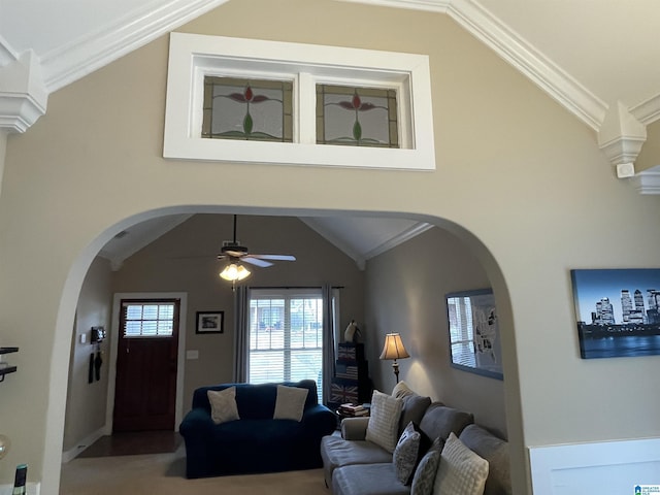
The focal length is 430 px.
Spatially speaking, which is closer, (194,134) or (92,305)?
(194,134)

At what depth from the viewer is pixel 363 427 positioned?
452cm

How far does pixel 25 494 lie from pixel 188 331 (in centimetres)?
547

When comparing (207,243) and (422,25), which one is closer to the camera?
(422,25)

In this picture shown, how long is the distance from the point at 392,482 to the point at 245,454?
6.86ft

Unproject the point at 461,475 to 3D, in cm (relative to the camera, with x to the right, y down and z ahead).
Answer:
(77, 134, 252)

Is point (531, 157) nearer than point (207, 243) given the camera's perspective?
Yes

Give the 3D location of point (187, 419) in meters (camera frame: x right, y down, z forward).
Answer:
(-1.56, 1.88, 4.71)

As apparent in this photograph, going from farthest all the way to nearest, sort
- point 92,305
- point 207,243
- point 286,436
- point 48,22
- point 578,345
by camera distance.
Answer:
point 207,243, point 92,305, point 286,436, point 578,345, point 48,22

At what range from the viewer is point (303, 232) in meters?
7.39

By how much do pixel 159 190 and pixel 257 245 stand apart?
5.33 metres

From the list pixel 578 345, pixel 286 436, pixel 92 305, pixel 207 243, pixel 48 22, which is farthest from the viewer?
pixel 207 243

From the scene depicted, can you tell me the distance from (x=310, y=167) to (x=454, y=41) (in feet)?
3.66

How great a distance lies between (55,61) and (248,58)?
83cm

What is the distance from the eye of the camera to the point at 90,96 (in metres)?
1.93

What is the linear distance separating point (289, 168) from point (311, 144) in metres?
0.16

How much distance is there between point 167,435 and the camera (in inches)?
248

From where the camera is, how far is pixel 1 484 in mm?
1606

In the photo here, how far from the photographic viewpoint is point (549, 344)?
6.91 ft

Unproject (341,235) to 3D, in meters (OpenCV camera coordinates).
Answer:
(0.19, -0.19, 7.02)

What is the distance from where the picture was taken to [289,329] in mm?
7066

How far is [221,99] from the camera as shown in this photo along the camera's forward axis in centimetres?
214

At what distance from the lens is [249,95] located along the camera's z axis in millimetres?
2174
